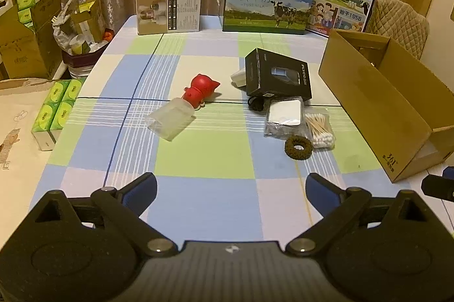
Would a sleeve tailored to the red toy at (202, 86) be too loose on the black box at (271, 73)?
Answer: No
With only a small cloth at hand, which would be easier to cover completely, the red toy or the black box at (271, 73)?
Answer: The red toy
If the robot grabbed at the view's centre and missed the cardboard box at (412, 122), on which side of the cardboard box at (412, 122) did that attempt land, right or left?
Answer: Left
